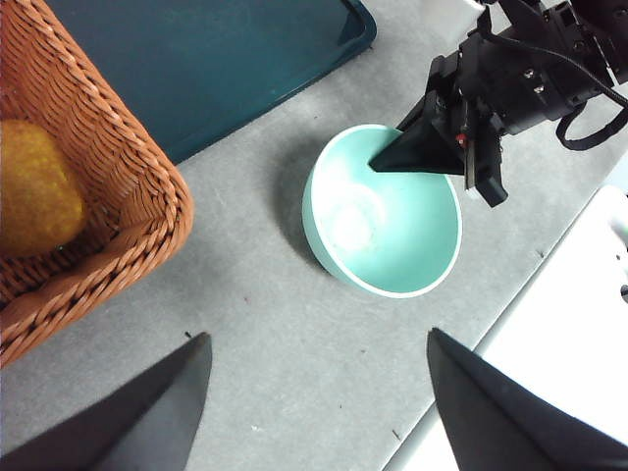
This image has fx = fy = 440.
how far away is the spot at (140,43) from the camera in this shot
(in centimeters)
32.4 centimeters, roughly.
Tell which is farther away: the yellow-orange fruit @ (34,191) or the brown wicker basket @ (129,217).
The brown wicker basket is the farther one.
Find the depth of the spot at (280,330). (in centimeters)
30.4 centimeters, roughly.
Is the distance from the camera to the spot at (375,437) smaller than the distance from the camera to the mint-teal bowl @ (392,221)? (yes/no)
yes
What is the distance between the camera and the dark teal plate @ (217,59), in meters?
It's roughly 0.343 meters from the lens.
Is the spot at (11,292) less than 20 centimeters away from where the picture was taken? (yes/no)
no
